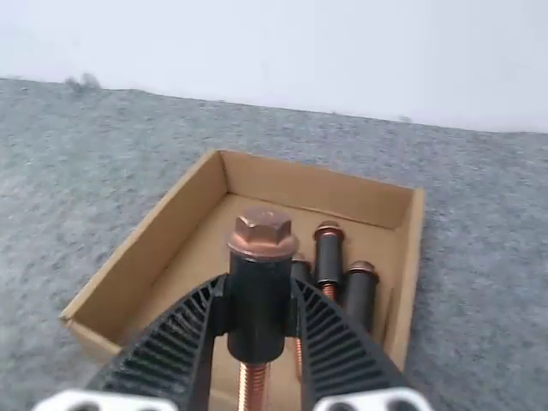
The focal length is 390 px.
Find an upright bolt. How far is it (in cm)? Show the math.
Position in the image: (261, 235)
Edges: (232, 309), (287, 310)
Span in pixels = sqrt((287 - 232)^2 + (310 - 309)^2) = 55 px
Physical span ≈ 1.6 cm
Depth = focal length * physical span / span in pixels = 390 * 1.6 / 55 = 11.3 cm
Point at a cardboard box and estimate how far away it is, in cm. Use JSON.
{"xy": [146, 266], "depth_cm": 24.7}
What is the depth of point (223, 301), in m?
0.113
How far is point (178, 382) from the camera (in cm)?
8.0
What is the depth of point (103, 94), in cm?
46.2
